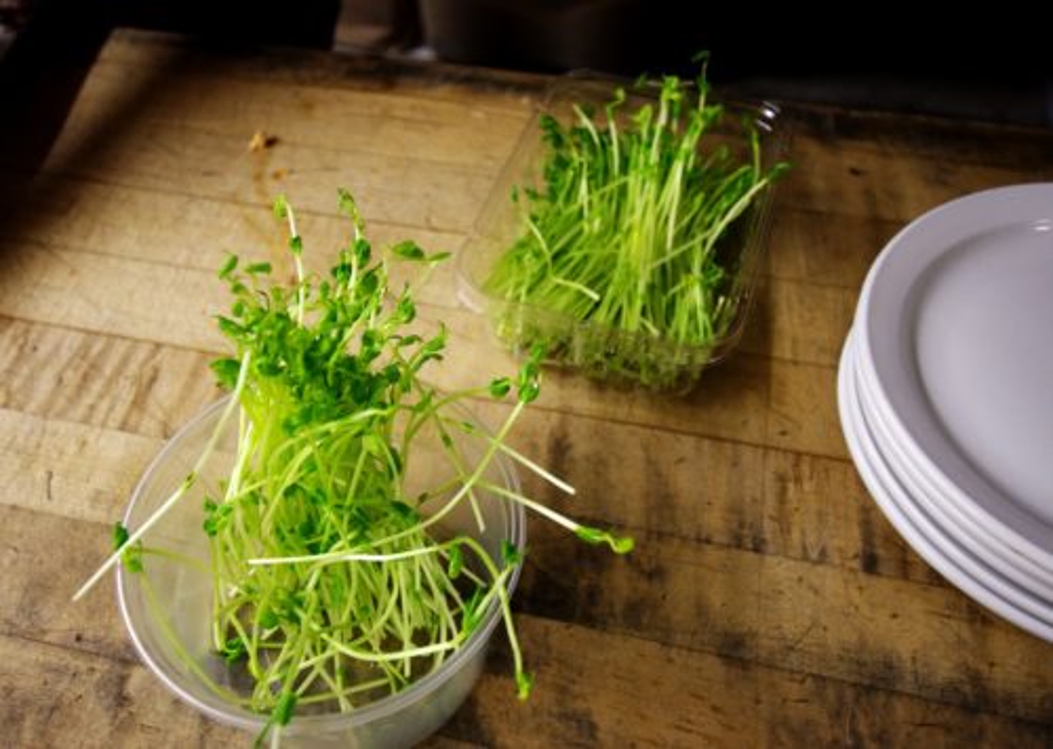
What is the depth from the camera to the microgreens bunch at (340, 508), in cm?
52.3
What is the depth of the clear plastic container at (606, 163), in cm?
62.1
